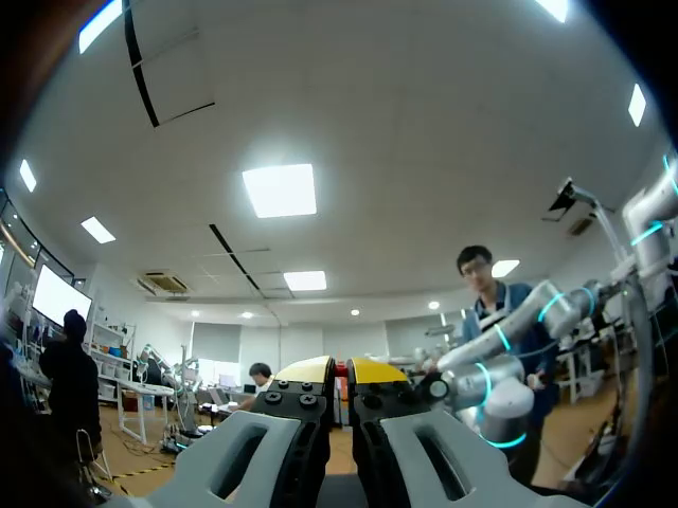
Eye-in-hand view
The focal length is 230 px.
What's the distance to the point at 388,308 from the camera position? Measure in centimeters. 455.5 centimeters
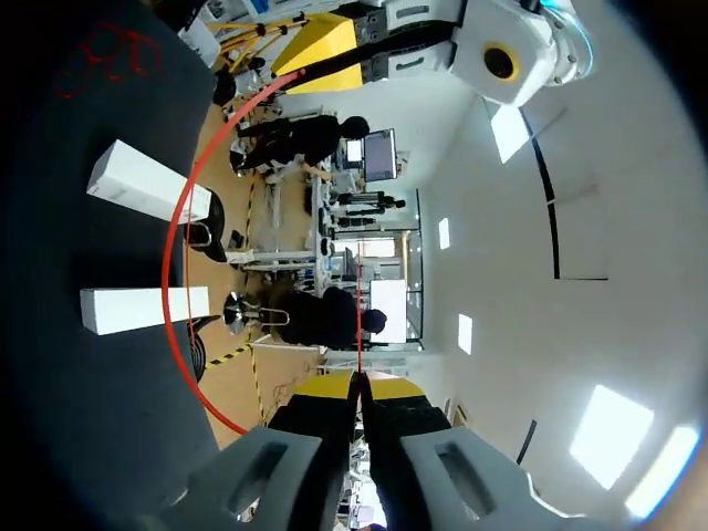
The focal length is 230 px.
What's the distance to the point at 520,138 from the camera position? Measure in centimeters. 155.3 centimeters
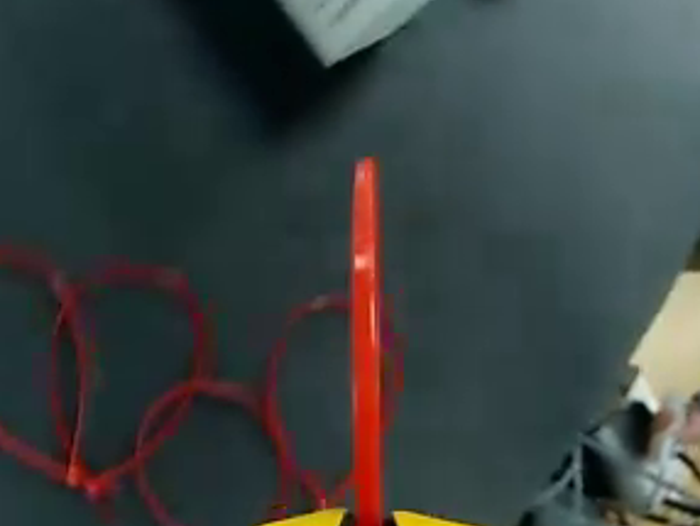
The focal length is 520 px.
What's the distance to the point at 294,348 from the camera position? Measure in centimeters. 33.0 centimeters
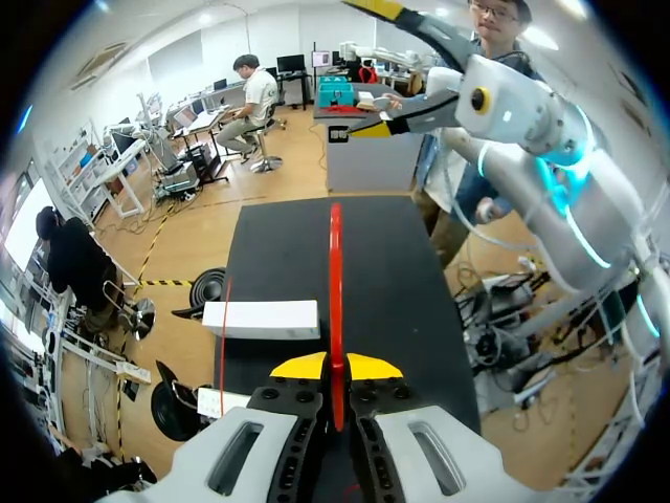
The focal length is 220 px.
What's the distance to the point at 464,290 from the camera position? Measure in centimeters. 142.2 centimeters
